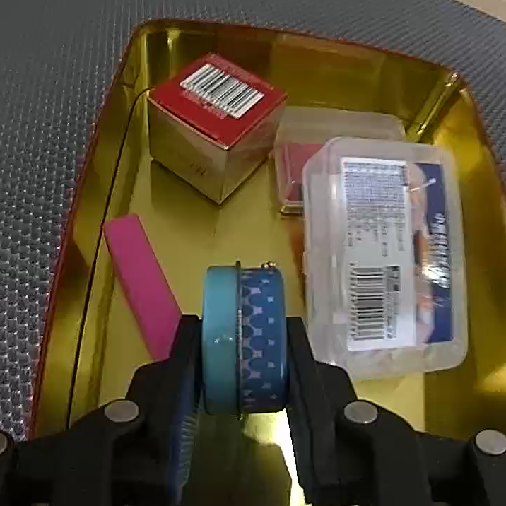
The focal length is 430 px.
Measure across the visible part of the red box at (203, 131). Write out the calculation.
True span ≈ 5.8 cm
Edge pixels: (176, 173), (244, 70)
Span in pixels = √((244 - 176)² + (173 - 70)²) = 123 px
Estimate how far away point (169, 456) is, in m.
0.070
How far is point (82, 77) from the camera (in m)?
0.246
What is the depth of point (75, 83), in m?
0.243
